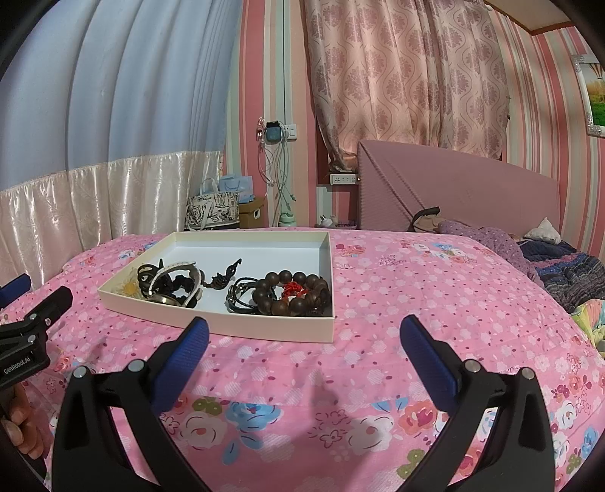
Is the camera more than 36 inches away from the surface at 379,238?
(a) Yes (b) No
b

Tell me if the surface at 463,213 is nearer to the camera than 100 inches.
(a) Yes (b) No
a

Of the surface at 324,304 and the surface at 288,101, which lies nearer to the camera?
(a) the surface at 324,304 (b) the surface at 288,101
a

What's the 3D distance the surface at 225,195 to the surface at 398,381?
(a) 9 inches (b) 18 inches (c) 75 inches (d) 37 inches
d

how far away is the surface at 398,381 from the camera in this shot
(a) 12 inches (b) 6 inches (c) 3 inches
b

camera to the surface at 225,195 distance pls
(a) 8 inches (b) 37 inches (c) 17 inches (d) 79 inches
b

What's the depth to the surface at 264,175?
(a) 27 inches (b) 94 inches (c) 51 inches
c

